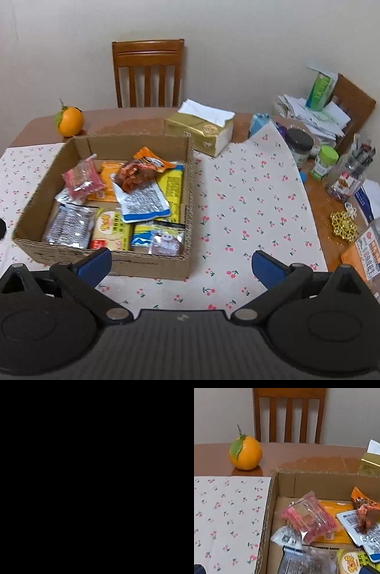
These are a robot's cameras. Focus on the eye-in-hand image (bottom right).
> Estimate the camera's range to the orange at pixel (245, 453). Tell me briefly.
Relative to the camera, the orange at pixel (245, 453) sits at a depth of 20.5 inches.
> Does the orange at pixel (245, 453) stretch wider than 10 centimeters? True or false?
false
